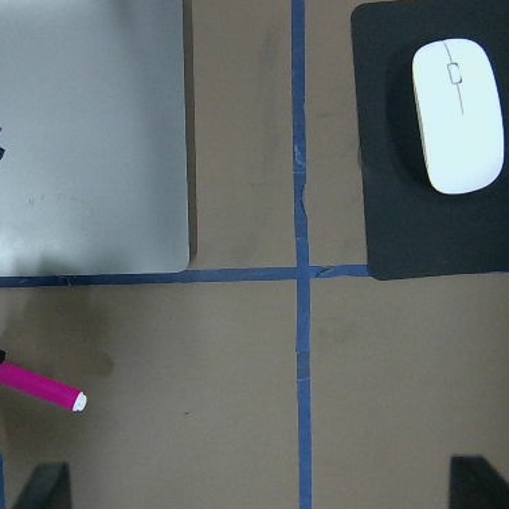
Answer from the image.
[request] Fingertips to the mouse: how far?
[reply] 36.7 cm
